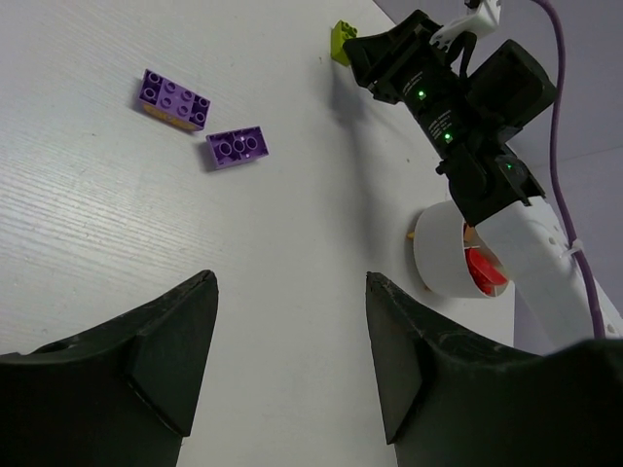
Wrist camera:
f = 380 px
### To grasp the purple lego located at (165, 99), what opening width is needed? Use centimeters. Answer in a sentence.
Measured across, the purple lego located at (165, 99) comes to 3.6 cm.

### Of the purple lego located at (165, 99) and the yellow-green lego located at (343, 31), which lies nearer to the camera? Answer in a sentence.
Of the purple lego located at (165, 99) and the yellow-green lego located at (343, 31), the one in front from the camera's view is the purple lego.

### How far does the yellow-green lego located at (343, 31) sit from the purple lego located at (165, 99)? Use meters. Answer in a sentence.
The actual distance between the purple lego located at (165, 99) and the yellow-green lego located at (343, 31) is close to 0.288 m.

